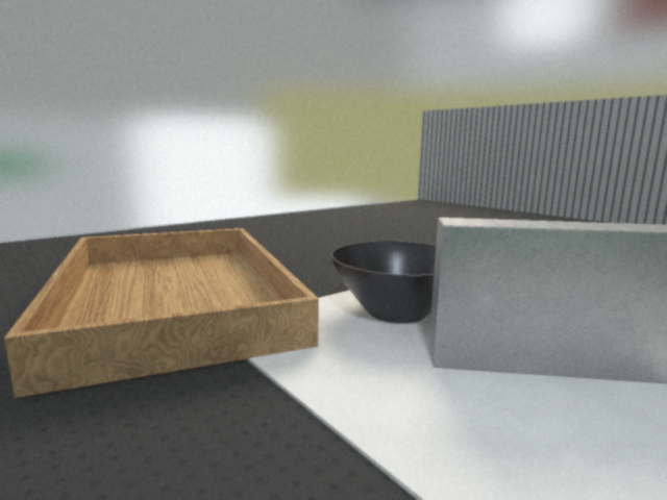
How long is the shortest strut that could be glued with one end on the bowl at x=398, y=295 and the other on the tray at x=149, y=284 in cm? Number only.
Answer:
3.1
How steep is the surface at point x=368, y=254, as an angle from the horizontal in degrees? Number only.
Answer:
63
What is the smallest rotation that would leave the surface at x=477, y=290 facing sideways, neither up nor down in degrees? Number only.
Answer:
0
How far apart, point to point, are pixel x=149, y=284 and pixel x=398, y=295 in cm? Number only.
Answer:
24.4
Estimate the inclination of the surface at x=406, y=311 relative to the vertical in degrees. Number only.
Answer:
38
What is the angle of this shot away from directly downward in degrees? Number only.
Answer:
77
